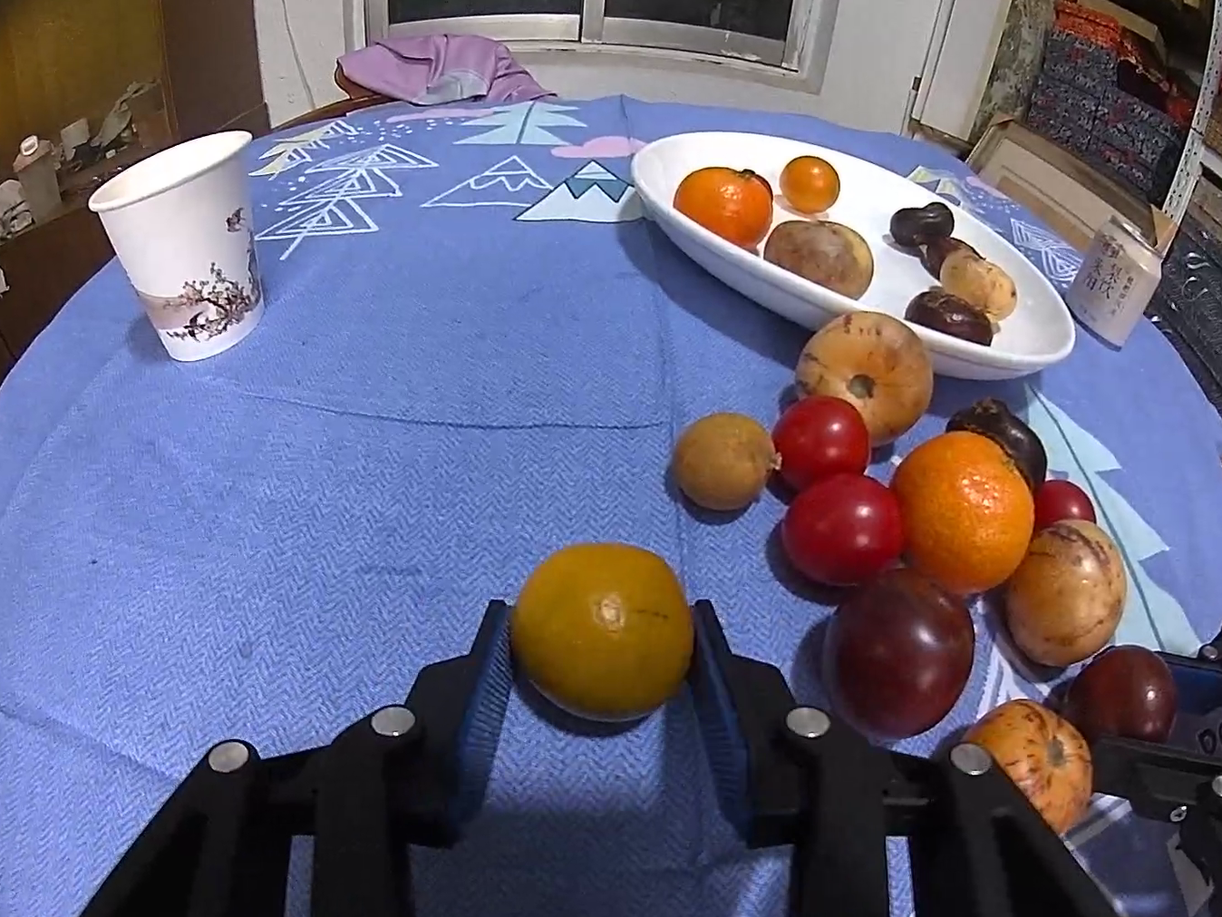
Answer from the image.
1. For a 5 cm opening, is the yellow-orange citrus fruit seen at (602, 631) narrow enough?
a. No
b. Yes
b. Yes
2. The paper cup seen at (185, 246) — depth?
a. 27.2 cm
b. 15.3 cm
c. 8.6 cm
b. 15.3 cm
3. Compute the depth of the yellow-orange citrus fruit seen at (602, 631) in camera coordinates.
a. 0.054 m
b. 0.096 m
b. 0.096 m
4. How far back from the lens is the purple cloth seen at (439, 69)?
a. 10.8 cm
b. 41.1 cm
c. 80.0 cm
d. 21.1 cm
c. 80.0 cm
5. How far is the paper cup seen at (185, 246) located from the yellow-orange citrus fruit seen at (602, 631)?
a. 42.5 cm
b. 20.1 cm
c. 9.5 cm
b. 20.1 cm
